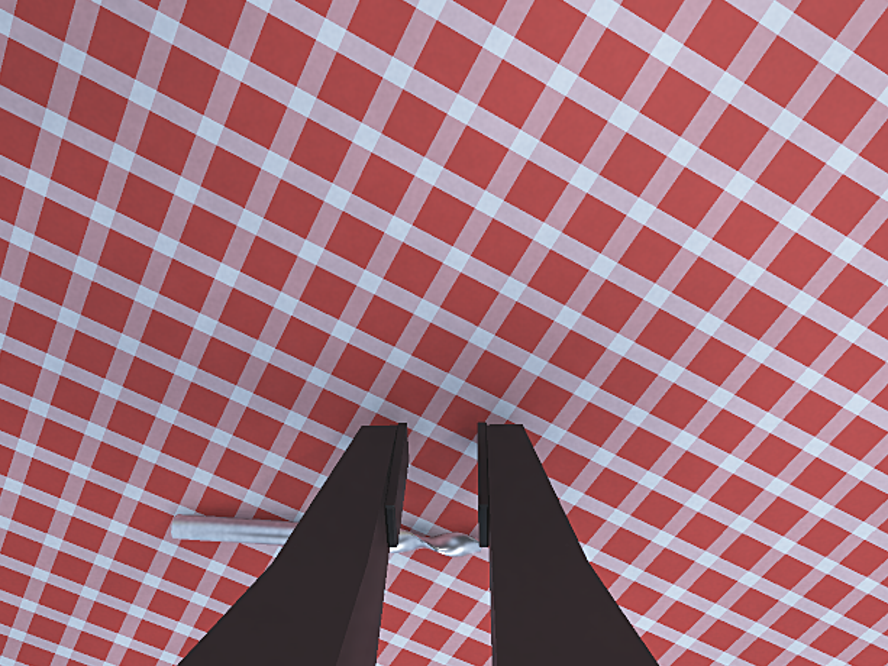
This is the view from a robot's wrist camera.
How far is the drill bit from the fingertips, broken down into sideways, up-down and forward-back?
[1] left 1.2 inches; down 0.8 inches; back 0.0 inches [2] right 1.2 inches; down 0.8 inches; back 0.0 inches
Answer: 1
